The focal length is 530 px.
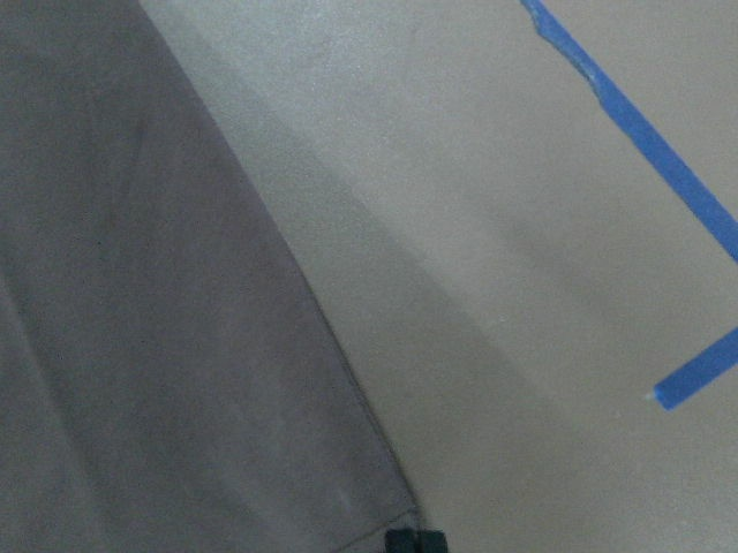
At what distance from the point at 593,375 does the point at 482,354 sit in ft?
0.135

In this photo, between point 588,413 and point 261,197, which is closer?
point 588,413

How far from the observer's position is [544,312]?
0.205 meters

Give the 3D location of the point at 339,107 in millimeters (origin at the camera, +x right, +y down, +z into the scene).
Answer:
(-13, -72, 228)

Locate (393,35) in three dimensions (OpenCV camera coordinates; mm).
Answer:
(10, -103, 230)

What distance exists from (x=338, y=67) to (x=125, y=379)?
159mm

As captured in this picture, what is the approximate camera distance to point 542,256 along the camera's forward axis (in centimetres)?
20.8

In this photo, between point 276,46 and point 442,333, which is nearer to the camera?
point 442,333

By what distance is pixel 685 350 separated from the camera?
0.644ft

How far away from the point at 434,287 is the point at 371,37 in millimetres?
112

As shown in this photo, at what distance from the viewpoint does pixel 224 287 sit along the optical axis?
0.217 meters

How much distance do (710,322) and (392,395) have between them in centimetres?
12.1

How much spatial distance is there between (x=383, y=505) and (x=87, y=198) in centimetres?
17.8

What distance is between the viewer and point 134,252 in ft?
0.740

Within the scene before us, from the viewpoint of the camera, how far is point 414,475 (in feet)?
0.662

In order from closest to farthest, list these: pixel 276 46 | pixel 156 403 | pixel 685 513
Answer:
pixel 685 513
pixel 156 403
pixel 276 46

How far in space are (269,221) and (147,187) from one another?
0.057 m

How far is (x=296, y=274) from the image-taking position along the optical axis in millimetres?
216

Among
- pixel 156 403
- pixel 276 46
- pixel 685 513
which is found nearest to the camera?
pixel 685 513

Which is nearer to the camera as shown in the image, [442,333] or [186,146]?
[442,333]

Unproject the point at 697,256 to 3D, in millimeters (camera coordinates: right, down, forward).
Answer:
(123, -7, 201)

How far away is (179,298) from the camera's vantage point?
0.219 m

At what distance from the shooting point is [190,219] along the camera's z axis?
0.224m
